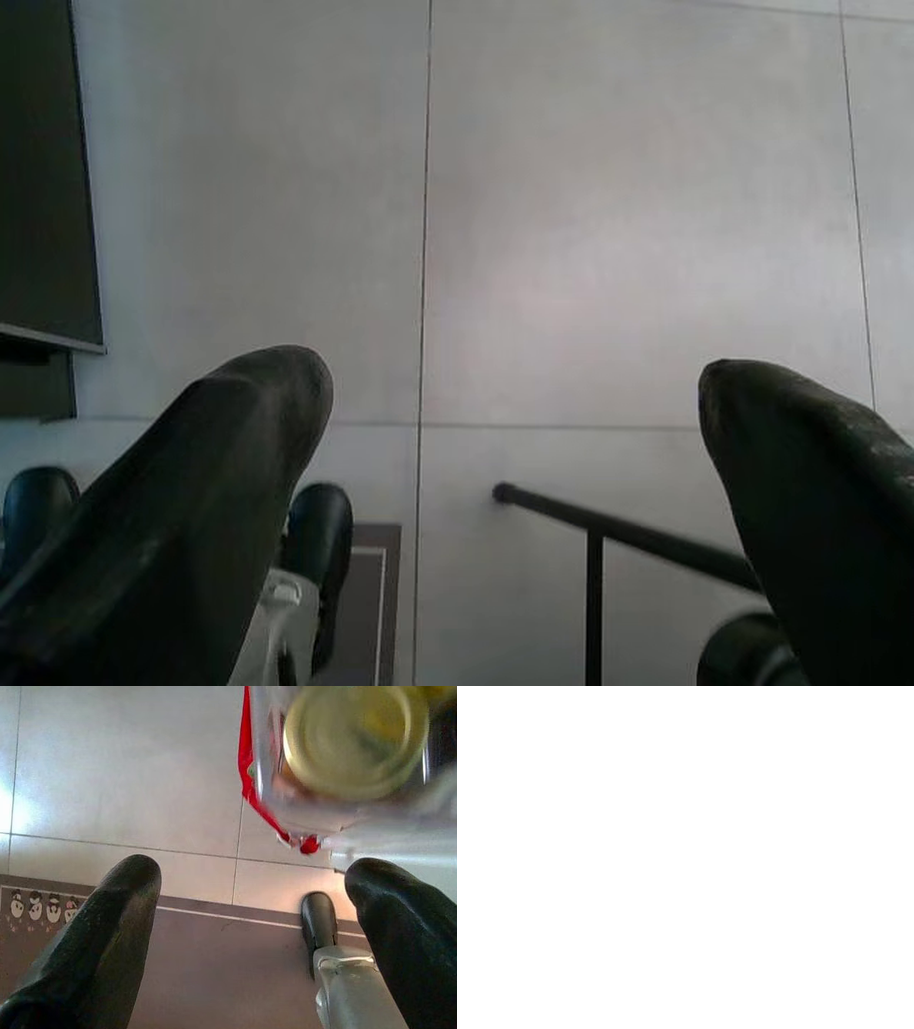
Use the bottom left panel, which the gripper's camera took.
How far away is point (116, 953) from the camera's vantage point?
64 mm

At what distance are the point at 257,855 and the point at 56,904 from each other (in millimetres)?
488

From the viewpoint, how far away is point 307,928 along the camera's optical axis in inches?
24.52

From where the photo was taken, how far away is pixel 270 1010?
655 mm

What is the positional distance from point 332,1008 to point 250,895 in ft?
1.12

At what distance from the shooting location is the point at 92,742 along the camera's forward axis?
2.226 ft

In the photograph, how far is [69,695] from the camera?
0.68 metres

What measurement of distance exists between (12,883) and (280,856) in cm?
64.3

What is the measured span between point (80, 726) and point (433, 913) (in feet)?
2.55

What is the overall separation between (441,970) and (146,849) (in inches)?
26.14

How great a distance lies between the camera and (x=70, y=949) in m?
0.06

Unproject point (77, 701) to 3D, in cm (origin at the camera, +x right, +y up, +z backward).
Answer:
(-33.2, 34.3, -67.5)

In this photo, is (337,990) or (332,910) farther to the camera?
(332,910)

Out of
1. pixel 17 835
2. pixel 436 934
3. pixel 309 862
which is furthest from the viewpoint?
pixel 17 835

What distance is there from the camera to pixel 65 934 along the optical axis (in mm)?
63

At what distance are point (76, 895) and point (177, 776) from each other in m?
0.36

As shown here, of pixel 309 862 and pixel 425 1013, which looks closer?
pixel 425 1013

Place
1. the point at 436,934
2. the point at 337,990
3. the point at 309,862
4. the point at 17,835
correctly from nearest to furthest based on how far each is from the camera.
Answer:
the point at 436,934 < the point at 337,990 < the point at 309,862 < the point at 17,835

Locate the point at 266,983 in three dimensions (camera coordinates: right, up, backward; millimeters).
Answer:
(83, -272, -656)

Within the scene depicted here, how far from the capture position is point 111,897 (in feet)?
0.23

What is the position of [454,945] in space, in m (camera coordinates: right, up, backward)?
(0.044, -0.017, -0.058)

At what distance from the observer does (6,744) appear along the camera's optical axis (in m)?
0.71
